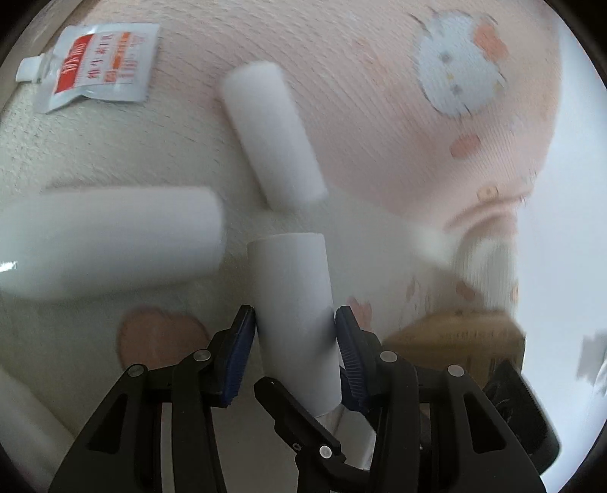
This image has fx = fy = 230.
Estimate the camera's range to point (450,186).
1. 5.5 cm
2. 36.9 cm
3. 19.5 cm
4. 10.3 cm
2. 36.9 cm
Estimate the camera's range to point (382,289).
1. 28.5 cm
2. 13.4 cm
1. 28.5 cm
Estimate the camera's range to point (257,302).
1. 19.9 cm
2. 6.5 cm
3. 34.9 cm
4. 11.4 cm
4. 11.4 cm
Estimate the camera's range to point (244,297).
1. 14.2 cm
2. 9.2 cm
1. 14.2 cm
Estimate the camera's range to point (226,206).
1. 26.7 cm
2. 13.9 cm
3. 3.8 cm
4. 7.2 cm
2. 13.9 cm
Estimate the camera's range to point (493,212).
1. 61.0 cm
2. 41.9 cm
2. 41.9 cm
